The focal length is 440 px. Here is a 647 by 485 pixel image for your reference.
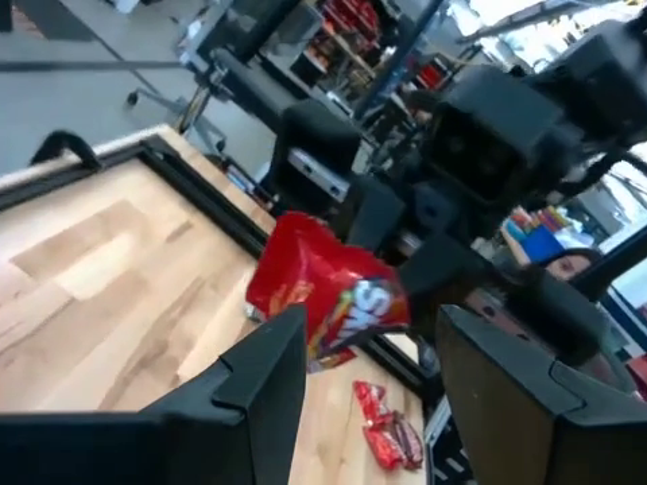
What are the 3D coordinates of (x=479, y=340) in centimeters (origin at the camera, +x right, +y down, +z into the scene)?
(3.0, 1.9, 8.3)

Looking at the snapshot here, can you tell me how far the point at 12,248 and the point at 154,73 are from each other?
9.901 feet

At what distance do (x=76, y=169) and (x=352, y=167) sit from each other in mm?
533

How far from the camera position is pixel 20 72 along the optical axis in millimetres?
2118

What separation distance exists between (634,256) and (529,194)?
0.671 m

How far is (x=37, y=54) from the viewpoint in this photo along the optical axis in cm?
231.1

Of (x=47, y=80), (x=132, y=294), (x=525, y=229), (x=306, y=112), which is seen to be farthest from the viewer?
(x=525, y=229)

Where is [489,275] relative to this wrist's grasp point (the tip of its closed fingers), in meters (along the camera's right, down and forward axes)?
(0.065, -0.005, 0.092)

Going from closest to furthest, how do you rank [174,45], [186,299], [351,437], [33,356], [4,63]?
1. [33,356]
2. [186,299]
3. [351,437]
4. [4,63]
5. [174,45]

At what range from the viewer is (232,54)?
1.080 metres

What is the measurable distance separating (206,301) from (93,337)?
0.608 feet

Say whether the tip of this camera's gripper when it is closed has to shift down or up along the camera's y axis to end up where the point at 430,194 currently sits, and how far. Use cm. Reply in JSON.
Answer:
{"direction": "up", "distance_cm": 4.3}

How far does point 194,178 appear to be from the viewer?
829mm

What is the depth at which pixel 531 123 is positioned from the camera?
0.577 feet

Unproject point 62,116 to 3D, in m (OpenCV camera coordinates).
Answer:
(-1.246, -0.603, 2.107)

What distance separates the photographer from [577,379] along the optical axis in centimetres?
6.7

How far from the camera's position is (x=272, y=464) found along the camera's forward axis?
7.0cm

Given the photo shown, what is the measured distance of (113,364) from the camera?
0.478 metres

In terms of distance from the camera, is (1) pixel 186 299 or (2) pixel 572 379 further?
(1) pixel 186 299

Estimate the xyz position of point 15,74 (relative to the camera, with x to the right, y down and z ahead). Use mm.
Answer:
(-1456, -794, 2087)

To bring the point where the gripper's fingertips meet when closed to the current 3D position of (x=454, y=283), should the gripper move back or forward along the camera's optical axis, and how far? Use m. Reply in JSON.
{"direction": "forward", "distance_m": 0.084}

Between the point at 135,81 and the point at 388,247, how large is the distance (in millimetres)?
3116

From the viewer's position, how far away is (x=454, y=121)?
186 mm

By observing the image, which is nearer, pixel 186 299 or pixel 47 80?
pixel 186 299

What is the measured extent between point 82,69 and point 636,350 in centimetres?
338.4

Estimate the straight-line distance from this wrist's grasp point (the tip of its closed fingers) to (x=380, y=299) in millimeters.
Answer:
53

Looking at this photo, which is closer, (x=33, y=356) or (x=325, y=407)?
(x=33, y=356)
